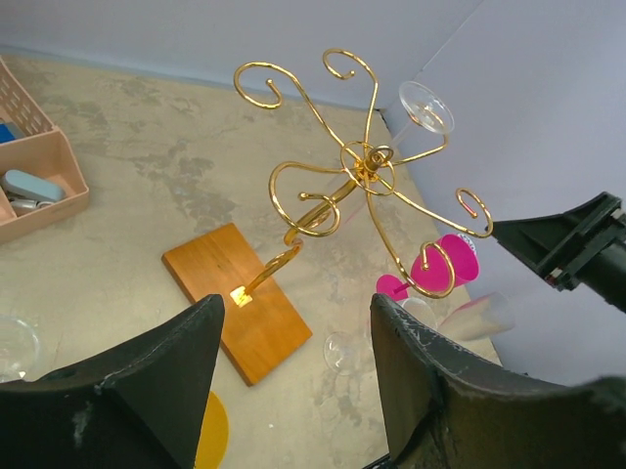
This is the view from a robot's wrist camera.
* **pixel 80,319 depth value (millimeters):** 442
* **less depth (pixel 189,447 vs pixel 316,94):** pixel 189,447
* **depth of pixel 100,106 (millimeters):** 589
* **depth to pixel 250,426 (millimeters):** 481
